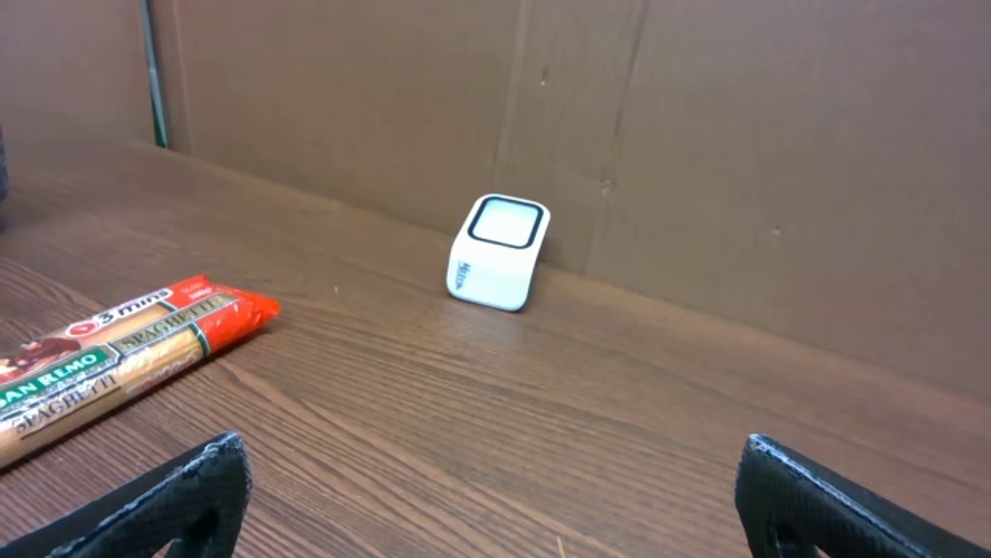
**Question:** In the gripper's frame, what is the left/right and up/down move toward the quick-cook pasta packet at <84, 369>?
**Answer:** left by 26.3 cm, down by 11.6 cm

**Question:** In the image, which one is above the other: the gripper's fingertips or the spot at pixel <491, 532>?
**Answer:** the gripper's fingertips

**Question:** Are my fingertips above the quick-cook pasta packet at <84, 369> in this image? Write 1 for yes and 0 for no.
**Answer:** 0

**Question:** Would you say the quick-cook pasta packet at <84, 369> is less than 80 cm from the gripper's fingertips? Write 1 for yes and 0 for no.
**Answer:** 1

